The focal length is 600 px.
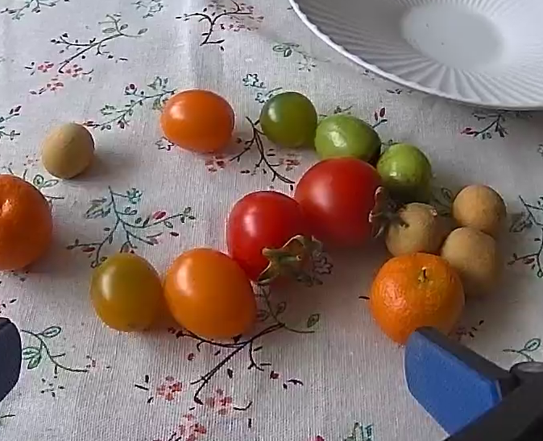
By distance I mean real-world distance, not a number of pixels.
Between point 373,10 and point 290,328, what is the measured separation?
208 mm

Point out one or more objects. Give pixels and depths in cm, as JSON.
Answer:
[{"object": "longans", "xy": [470, 261], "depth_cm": 23.5}, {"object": "tomatoes", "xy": [337, 199], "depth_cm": 24.1}, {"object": "mandarin", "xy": [418, 298], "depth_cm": 21.8}]

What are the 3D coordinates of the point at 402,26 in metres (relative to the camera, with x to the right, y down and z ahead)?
(0.081, -0.117, 0.347)

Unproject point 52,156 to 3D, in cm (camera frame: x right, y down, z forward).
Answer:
(-10.3, -3.0, 27.1)

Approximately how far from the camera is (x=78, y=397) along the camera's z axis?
216mm

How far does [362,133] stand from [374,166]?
0.017m

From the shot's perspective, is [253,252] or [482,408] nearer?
[482,408]

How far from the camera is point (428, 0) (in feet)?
1.196

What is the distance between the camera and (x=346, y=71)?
324 mm

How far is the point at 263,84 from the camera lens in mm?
324

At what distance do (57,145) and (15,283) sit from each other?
6.9 centimetres

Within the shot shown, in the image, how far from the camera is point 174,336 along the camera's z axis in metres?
0.235

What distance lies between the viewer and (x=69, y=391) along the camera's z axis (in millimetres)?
218

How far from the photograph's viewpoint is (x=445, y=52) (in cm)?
33.6

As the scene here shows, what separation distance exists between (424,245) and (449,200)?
47mm

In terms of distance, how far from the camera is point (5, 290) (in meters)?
0.244

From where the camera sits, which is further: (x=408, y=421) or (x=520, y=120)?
(x=520, y=120)

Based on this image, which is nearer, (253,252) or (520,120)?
(253,252)
